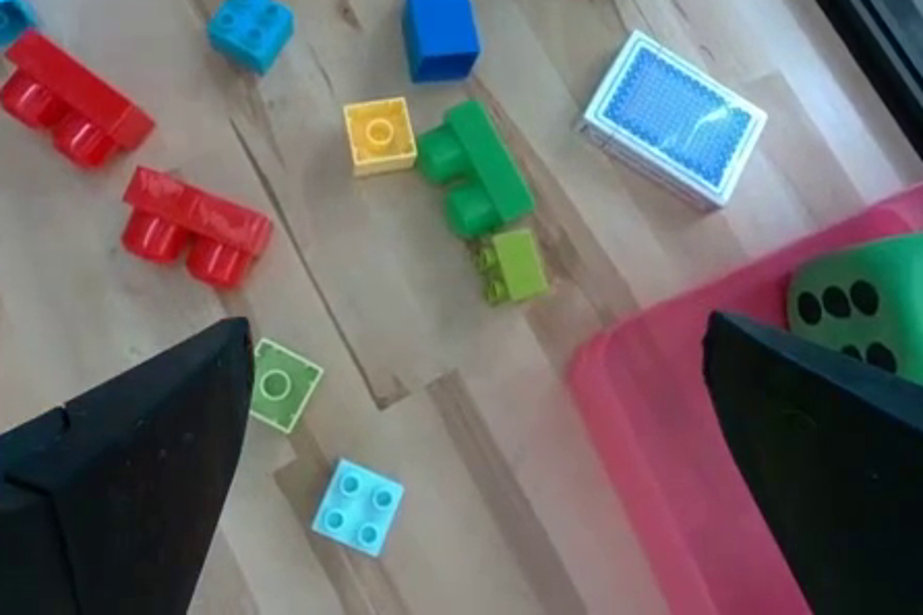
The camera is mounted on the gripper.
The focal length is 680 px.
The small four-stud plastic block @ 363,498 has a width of 3.2 cm.
